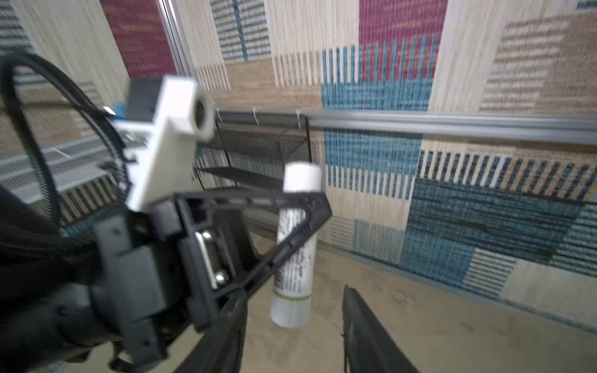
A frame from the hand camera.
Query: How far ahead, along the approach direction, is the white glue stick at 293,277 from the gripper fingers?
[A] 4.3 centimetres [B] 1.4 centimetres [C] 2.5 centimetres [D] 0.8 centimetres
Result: [C]
